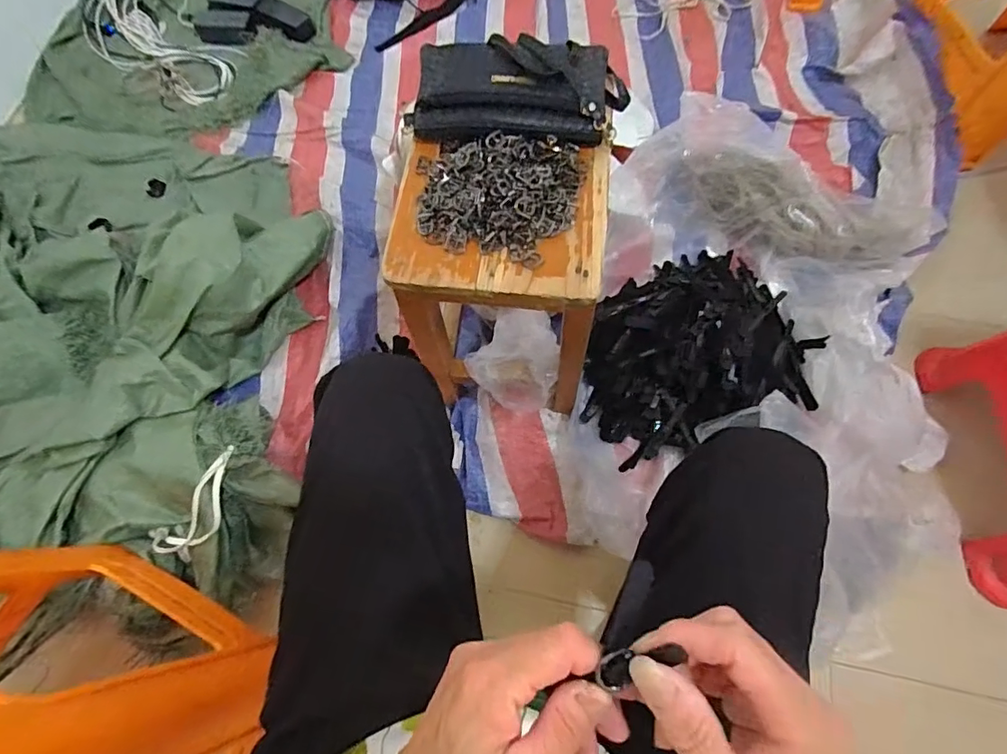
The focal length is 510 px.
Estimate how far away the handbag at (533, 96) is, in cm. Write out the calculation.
Edges: (418, 86), (629, 92)
True size ≈ 23.6 cm
Size in pixels = √((629 − 418)² + (92 − 86)²) = 211 px
Depth = focal length × true size ÷ size in pixels = 510 × 23.6 ÷ 211 = 57.0 cm
